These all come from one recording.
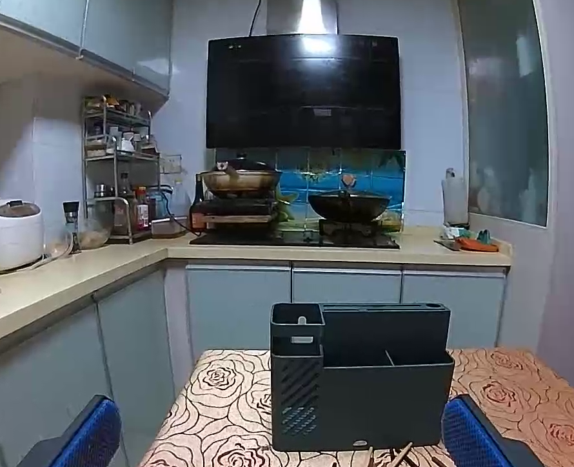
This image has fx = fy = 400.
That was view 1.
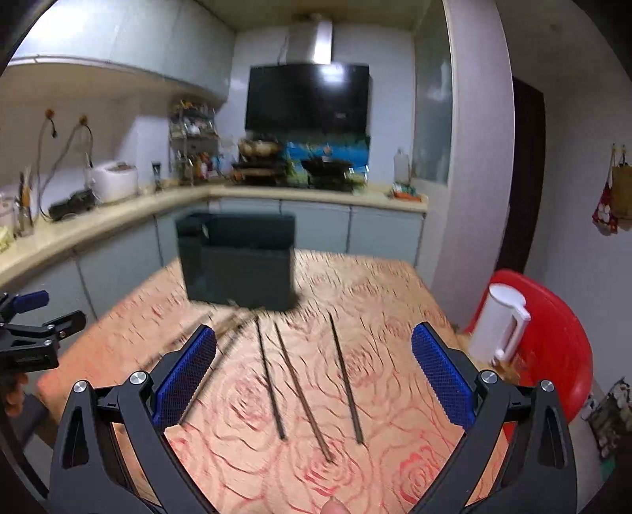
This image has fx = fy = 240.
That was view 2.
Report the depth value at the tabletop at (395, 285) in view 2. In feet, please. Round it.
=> Along the camera's viewing axis, the tabletop at (395, 285) in view 2 is 2ft out.
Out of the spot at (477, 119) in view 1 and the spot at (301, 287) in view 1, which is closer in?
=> Of the two, the spot at (477, 119) in view 1 and the spot at (301, 287) in view 1, the one nearest the camera is the spot at (301, 287) in view 1.
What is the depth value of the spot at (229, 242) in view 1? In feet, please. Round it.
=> The distance from the camera to the spot at (229, 242) in view 1 is 5ft.
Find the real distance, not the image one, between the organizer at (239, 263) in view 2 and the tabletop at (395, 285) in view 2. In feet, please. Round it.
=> Measured point to point, the organizer at (239, 263) in view 2 and the tabletop at (395, 285) in view 2 are 1ft apart.
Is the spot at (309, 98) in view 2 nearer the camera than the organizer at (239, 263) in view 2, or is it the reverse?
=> Weighing the spot at (309, 98) in view 2 against the organizer at (239, 263) in view 2 for camera distance, the nearer is the organizer at (239, 263) in view 2.
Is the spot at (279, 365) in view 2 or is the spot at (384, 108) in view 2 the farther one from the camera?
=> Comparing the spot at (279, 365) in view 2 with the spot at (384, 108) in view 2, the object at greater depth is the spot at (384, 108) in view 2.
